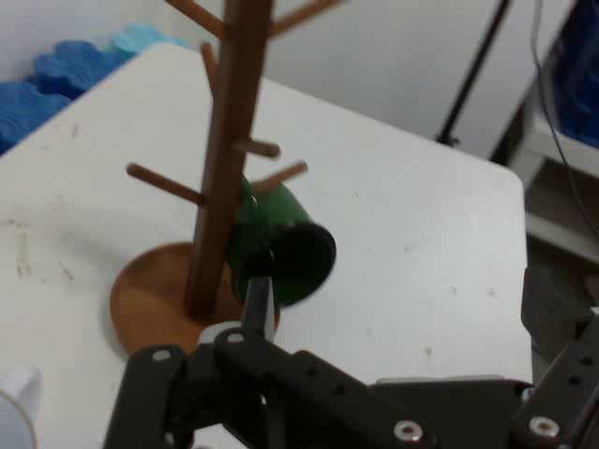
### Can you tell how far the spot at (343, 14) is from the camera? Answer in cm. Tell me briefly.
The spot at (343, 14) lies at roughly 114.9 cm from the camera.

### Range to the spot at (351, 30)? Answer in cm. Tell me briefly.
The depth of the spot at (351, 30) is 116.8 cm.

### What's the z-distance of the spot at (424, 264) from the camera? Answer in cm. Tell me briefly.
Looking through the camera, the spot at (424, 264) is about 65.0 cm away.

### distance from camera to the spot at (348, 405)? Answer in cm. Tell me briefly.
In this image, the depth of the spot at (348, 405) is roughly 10.2 cm.

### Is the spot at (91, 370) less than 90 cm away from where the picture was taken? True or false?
true

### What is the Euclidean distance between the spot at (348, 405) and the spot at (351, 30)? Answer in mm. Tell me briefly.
As the crow flies, the spot at (348, 405) to the spot at (351, 30) is 1153 mm.

